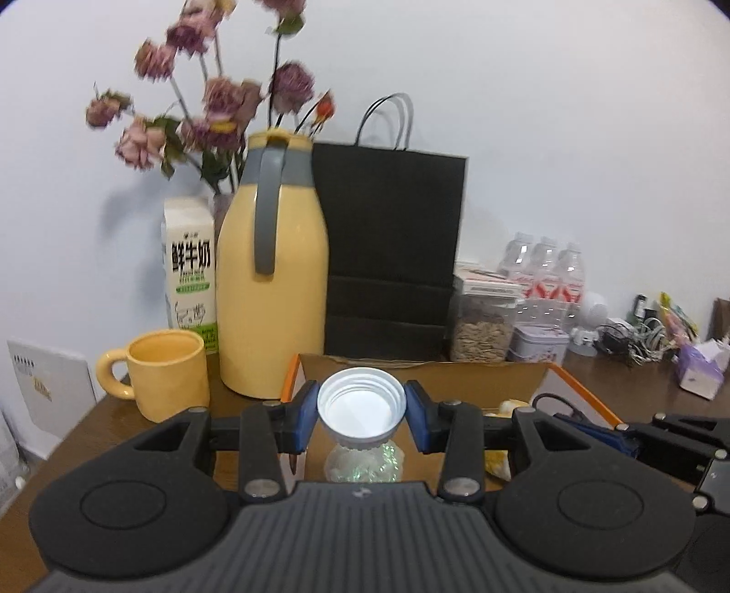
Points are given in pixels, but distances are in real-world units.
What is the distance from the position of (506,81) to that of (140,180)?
0.75 m

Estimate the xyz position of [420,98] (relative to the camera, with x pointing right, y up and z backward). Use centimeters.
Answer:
(10.5, 37.3, -53.0)

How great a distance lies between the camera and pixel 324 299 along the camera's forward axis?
1.377 feet

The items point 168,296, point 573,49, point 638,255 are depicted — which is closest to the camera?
point 168,296

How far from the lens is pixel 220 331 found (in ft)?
1.29

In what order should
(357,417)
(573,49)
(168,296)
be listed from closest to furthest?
(357,417) < (168,296) < (573,49)

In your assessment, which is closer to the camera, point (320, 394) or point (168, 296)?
point (320, 394)

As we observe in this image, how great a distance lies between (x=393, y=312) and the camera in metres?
0.52

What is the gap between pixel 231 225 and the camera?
0.35 meters

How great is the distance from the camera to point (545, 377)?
399 millimetres

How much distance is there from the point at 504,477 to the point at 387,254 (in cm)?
34.7

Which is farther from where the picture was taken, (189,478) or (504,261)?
(504,261)

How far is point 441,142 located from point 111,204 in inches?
26.76

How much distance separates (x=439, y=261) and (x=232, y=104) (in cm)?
36.4

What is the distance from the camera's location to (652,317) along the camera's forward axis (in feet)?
2.02

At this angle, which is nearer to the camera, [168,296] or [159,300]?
[168,296]

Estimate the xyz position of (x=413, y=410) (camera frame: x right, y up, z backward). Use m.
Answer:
(0.019, -0.039, -0.122)

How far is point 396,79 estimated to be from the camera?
0.52 meters

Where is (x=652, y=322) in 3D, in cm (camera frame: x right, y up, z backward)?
(70.3, -4.3, -60.4)

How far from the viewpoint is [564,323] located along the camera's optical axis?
612 mm

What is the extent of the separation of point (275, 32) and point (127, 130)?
0.22 meters

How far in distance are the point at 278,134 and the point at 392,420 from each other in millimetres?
309

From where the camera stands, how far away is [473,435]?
8.2 centimetres
